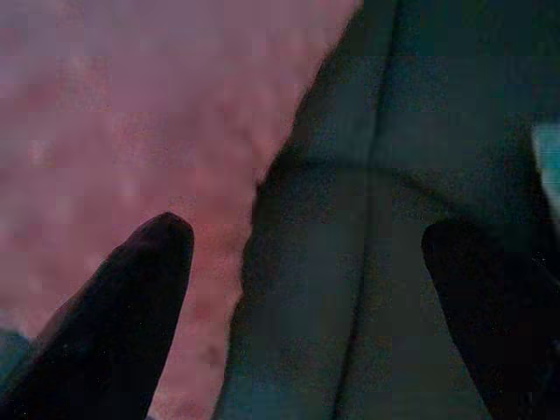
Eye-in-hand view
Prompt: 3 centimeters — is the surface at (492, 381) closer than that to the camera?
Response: no

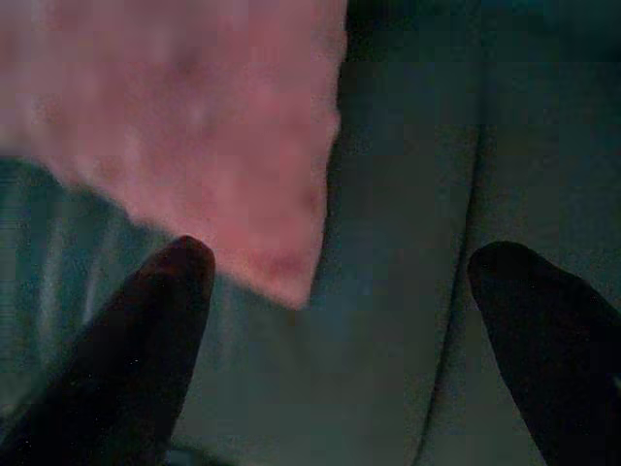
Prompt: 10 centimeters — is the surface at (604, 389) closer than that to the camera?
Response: yes

